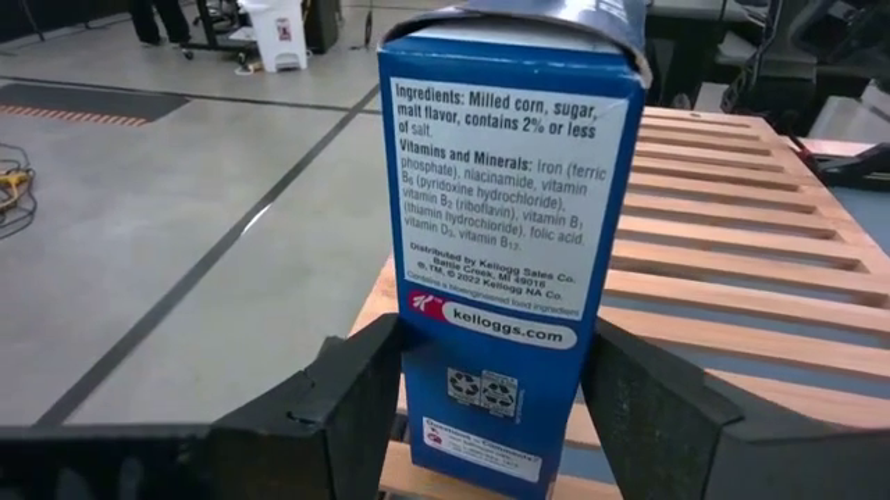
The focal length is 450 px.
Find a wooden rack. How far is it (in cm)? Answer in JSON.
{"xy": [737, 231], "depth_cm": 24.9}
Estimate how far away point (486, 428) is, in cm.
11.2
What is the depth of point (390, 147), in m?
0.081
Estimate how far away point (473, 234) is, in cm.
8.4
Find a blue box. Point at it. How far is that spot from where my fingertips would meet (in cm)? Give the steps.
Where the fingertips would meet: pixel (490, 333), depth ≈ 11.0 cm
Blue box: pixel (515, 77), depth ≈ 6.7 cm
Forward = object depth − fingertip depth = 6.7 − 11.0 = -4.3 cm
Right of the fingertips ≈ 0.0 cm
Down from the fingertips ≈ -4.6 cm
Total distance = √(forward² + right² + down²) = √((-4.3)² + 0.0² + (-4.6)²) = 6.3 cm
